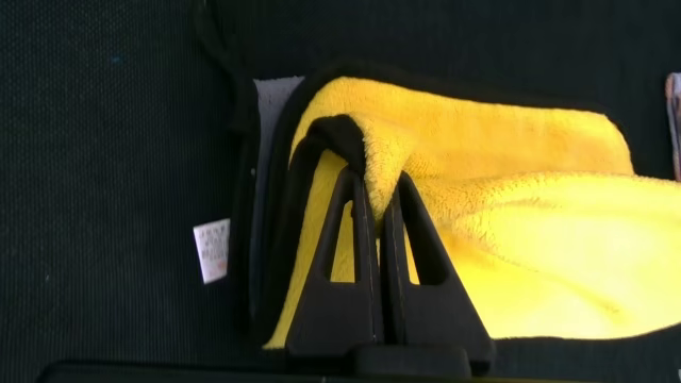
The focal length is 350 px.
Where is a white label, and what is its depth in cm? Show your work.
Pixel: (213, 250)
Edge pixels: (210, 222), (221, 278)
Apparent size = √((221 - 210)² + (278 - 222)²) = 57 px
Physical size ≈ 2.5 cm
Distance = focal length · physical size / apparent size = 350 · 2.5 / 57 = 15.4 cm
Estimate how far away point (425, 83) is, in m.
0.198
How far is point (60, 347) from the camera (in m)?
0.130
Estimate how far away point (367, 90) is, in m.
0.177
